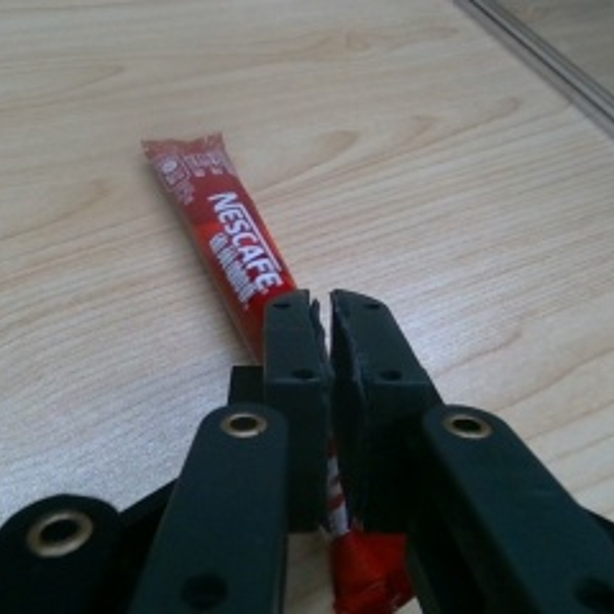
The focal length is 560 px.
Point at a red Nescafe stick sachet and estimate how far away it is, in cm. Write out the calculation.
Pixel: (228, 249)
Edge pixels: (200, 250), (259, 219)
Apparent size = sqrt((259 - 200)**2 + (250 - 219)**2) = 67 px
Actual size ~ 1.7 cm
Depth = focal length * actual size / apparent size = 560 * 1.7 / 67 = 14.2 cm
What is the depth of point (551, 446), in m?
0.136
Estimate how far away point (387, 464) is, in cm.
7.8
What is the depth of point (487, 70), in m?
0.245
